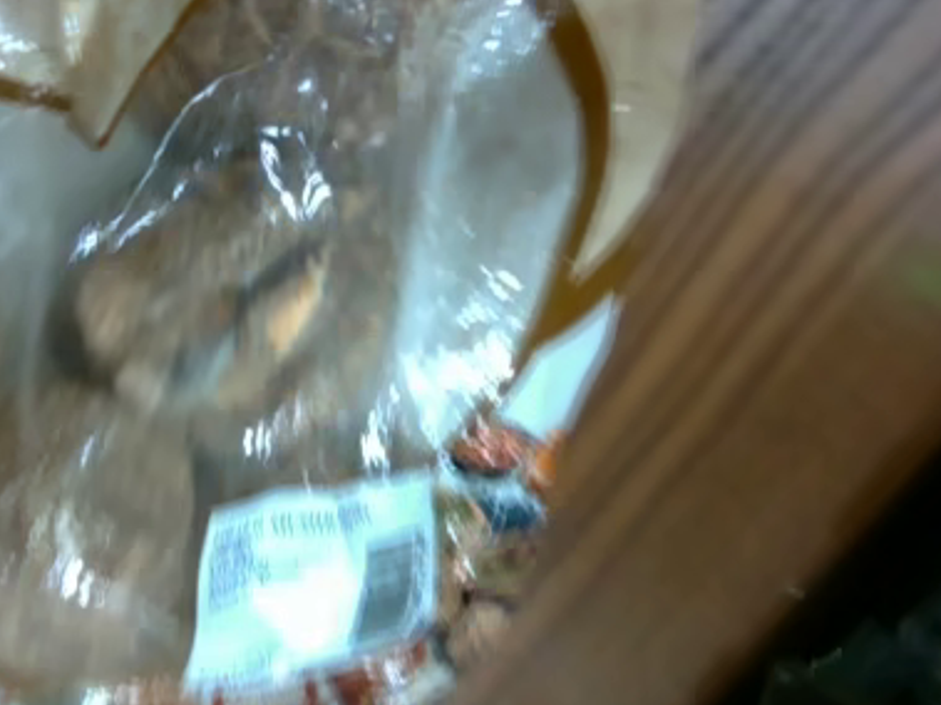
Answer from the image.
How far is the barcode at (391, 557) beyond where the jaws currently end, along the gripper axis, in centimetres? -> approx. 5.2 centimetres
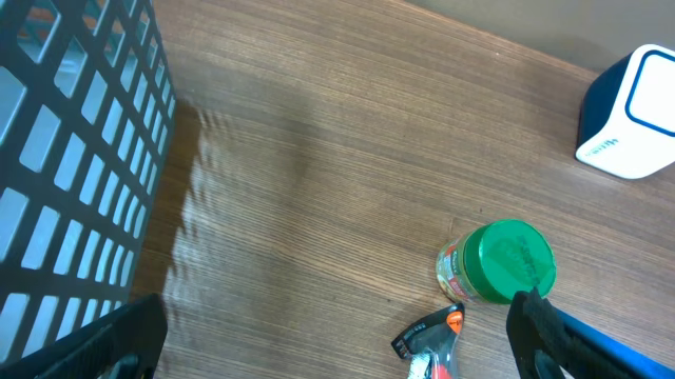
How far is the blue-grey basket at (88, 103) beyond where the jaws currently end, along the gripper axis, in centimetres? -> approx. 10.1 centimetres
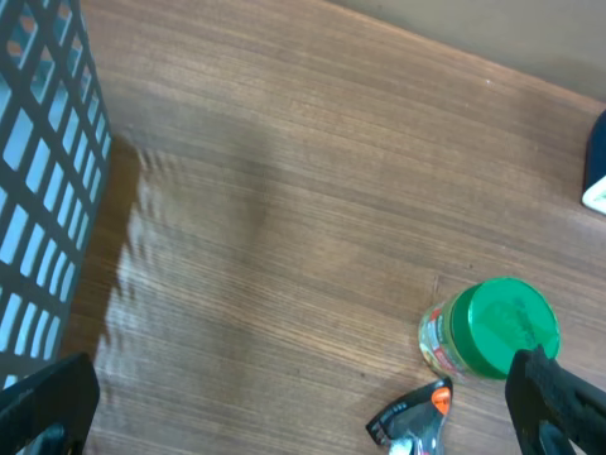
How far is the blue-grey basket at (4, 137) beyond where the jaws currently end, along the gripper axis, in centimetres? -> approx. 9.8 centimetres
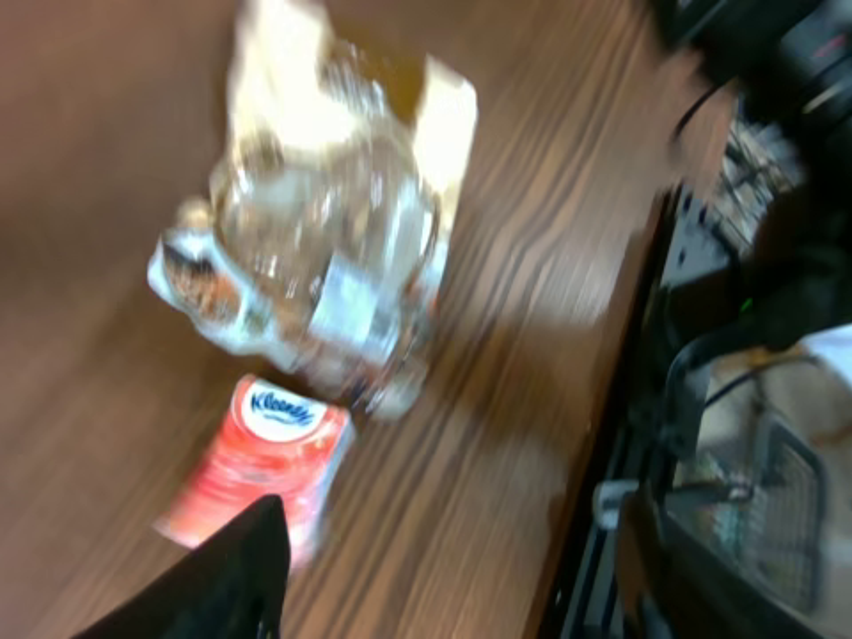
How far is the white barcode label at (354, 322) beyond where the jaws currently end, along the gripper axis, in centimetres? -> approx. 17.7 centimetres
